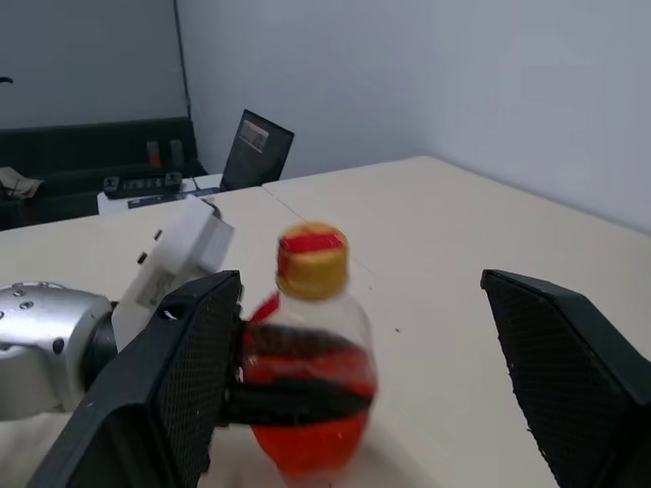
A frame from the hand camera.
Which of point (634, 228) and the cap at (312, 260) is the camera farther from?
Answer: Point (634, 228).
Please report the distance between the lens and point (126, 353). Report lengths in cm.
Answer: 6.5 cm.
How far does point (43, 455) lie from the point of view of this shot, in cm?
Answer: 25.7 cm.
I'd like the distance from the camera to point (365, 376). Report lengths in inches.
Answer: 7.2 in.
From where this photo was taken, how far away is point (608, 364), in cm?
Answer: 6.2 cm.
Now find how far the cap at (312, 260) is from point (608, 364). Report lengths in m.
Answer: 0.108 m.
